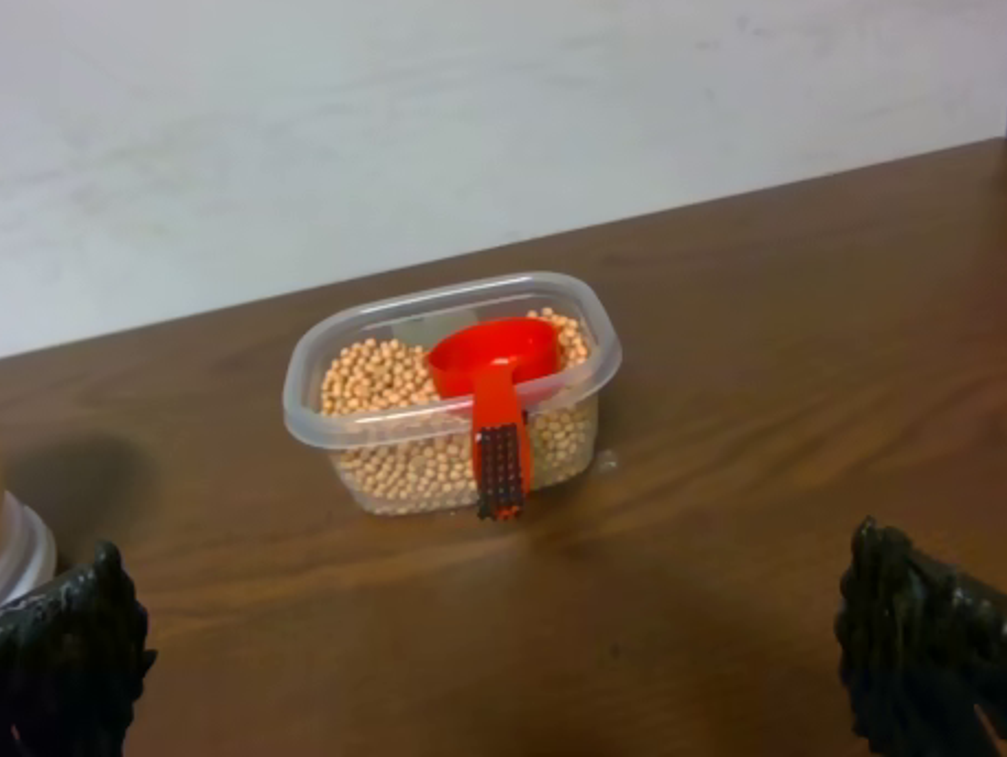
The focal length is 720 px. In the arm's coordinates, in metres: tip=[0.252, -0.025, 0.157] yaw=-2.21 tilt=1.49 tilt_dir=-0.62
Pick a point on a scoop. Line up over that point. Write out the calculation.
Scoop: pixel (484, 353)
Spot straight below the gripper: below the image
Offset right in the image ~ -0.016 m
Offset up in the image ~ 0.255 m
Image right, in the arm's axes = (cos(yaw), sin(yaw)) = (cos(-2.21), sin(-2.21)) = (-0.597, -0.803)
Image up, in the arm's axes = (-sin(yaw), cos(yaw)) = (0.803, -0.597)
Move = offset right * image right + offset up * image up = -0.016 * (-0.597, -0.803) + 0.255 * (0.803, -0.597) = (0.214, -0.139) m
Goal = tip + move = (0.252, -0.025) + (0.214, -0.139) = (0.466, -0.164) m
Length of the move = sqrt(0.214**2 + (-0.139)**2) = 0.255 m
Lined up before the move (within 0.02 m)? 0.255 >= 0.02, so no
